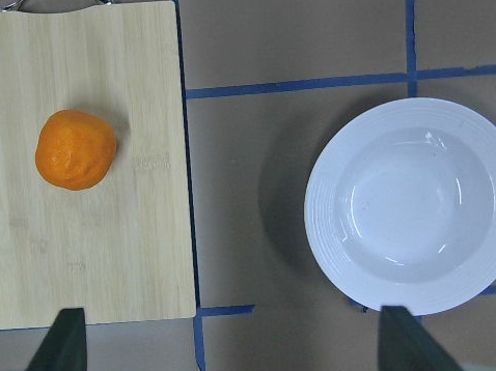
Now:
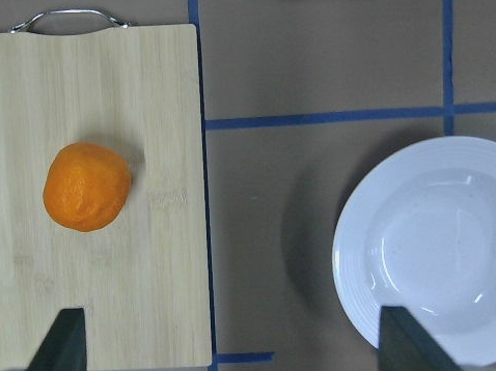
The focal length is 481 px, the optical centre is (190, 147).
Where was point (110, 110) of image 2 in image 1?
[96, 81]
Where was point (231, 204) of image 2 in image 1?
[211, 168]
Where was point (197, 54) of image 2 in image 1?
[176, 27]
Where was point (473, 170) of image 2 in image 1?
[435, 129]
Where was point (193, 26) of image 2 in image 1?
[172, 2]
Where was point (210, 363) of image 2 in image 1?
[194, 315]
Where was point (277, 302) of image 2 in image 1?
[256, 258]
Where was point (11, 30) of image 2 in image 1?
[3, 9]
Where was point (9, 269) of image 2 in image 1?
[6, 232]
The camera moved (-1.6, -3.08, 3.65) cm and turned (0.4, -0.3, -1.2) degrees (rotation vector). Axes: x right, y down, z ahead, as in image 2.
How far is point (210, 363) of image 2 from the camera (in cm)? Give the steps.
Same point in image 1: (194, 315)
Lens distortion: small
Corrected for the turn = (194, 315) rotated by (-0.4, 0.3, 1.2) degrees = (193, 319)
Shift in y = 319 − 363 = -44 px
Pixels from centre = 319 − 147 = 172 px
Depth = (focal length × move down − pixels from centre × move ahead) / shift = (481 × (-3.08) − 172 × 3.65) / (-44) = (-1481.48 − 627.8) / (-44) = -2109.28 / (-44) = 47.9 cm
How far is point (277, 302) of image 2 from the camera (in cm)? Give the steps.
Same point in image 1: (256, 258)
Lens distortion: small
Corrected for the turn = (256, 258) rotated by (-0.4, 0.3, 1.2) degrees = (256, 263)
Shift in y = 263 − 302 = -39 px
Pixels from centre = 263 − 147 = 116 px
Depth = (focal length × move down − pixels from centre × move ahead) / shift = (481 × (-3.08) − 116 × 3.65) / (-39) = (-1481.48 − 423.4) / (-39) = -1904.88 / (-39) = 48.8 cm
